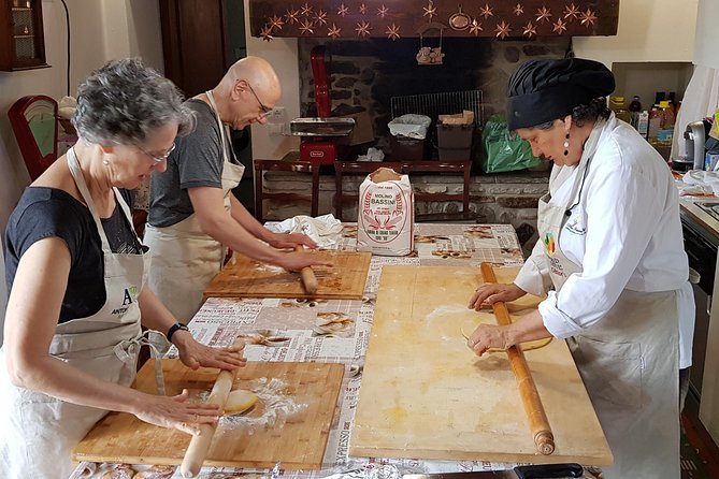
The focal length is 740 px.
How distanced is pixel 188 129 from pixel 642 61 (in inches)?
124

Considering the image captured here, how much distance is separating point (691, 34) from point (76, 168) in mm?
3427

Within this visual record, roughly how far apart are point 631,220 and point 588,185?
137mm

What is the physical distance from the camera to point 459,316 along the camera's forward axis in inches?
70.2

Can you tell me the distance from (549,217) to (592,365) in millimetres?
352

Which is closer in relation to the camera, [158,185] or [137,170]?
[137,170]

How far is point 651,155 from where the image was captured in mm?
1482

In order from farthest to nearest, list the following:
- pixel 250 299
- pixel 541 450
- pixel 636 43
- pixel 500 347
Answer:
1. pixel 636 43
2. pixel 250 299
3. pixel 500 347
4. pixel 541 450

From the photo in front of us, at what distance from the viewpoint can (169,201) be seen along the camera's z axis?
2229 millimetres

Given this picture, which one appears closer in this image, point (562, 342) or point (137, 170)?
point (137, 170)

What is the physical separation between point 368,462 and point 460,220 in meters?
2.63

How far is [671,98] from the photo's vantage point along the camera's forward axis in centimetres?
421

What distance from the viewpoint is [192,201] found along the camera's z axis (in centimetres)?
210

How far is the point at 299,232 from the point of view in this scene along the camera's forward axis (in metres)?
2.56

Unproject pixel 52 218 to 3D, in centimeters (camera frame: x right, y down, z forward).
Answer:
(-51, -3, 123)

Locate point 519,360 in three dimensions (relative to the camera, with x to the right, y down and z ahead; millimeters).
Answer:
(316, 239, 1465)

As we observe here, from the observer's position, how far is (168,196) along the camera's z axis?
2227mm

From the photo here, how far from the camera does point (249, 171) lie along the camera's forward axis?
17.4 feet

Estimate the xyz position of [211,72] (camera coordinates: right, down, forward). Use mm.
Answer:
(-999, -1126, 4996)

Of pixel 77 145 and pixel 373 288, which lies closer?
pixel 77 145

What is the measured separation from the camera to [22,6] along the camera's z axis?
2920 mm

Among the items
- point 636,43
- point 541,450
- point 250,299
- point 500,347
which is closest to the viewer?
point 541,450

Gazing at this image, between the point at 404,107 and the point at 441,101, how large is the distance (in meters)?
0.22
